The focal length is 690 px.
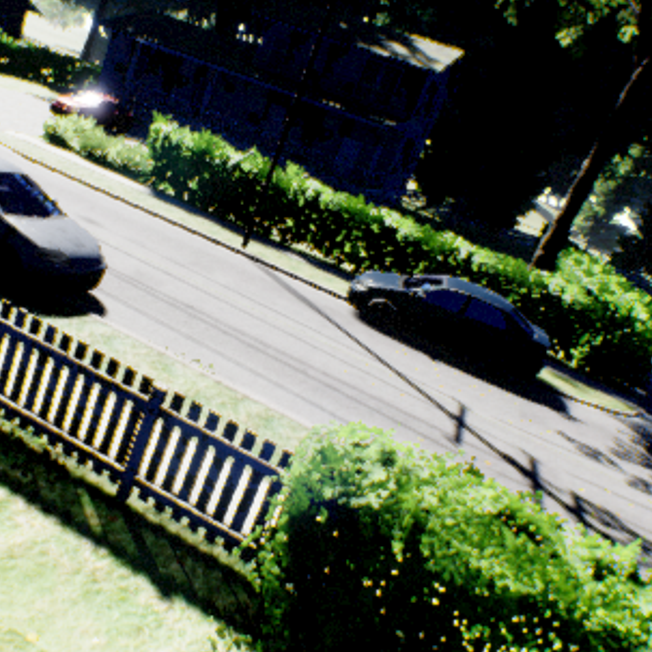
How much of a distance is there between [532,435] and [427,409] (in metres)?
2.42

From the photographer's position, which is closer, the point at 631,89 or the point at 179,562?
the point at 179,562

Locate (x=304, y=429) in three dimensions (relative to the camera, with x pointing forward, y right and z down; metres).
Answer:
(9.81, -0.37, 1.43)

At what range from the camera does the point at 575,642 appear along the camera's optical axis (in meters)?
5.16

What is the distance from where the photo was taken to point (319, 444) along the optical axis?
570 centimetres

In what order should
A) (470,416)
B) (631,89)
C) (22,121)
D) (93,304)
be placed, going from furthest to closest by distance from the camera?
(22,121) → (631,89) → (470,416) → (93,304)

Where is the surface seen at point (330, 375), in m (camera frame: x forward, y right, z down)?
(12.65, -0.01, 0.87)

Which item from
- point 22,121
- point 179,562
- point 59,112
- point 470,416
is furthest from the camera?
point 59,112

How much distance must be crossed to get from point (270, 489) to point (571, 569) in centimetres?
250

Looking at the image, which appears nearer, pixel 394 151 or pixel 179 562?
pixel 179 562

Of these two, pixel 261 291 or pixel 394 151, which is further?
pixel 394 151

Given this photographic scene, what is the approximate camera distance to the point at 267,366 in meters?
11.8

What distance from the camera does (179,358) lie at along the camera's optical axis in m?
10.3

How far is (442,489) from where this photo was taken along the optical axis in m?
5.61

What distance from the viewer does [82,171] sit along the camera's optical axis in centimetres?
2128

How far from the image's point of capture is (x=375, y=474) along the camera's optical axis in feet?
18.4

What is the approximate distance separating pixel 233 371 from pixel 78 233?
11.6 ft

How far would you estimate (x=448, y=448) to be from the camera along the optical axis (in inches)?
459

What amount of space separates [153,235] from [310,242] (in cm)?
617

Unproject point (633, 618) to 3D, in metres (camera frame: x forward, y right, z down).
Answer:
(5.30, 2.10, 2.03)

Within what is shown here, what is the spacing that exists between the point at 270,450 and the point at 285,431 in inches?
125

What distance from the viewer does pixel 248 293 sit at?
15635mm

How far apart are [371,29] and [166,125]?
24209mm
